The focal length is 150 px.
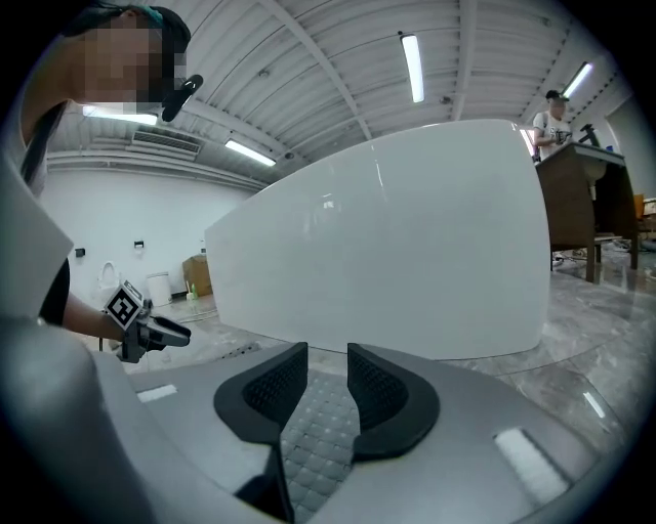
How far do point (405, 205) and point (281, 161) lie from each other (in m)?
3.924

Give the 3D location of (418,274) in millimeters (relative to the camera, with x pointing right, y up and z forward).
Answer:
(185, -20, 297)

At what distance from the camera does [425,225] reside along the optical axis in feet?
0.918

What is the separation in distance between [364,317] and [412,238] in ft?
0.700

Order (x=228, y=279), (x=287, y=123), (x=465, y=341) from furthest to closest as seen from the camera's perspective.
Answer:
(x=287, y=123), (x=228, y=279), (x=465, y=341)

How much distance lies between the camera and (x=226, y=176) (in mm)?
2714

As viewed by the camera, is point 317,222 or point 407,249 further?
point 317,222

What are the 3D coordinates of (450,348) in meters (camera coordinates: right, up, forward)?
(0.273, -0.189, 0.273)

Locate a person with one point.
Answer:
[556, 116]

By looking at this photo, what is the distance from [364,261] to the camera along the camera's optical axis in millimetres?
348

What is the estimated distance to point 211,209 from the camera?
2.807m

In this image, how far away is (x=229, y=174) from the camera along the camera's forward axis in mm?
2724

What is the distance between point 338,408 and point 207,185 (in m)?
4.186

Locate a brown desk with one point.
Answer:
[579, 194]

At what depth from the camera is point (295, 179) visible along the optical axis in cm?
40.6

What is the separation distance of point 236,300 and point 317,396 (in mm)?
554

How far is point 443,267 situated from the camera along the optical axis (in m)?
0.273

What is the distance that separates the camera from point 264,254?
49.8 cm
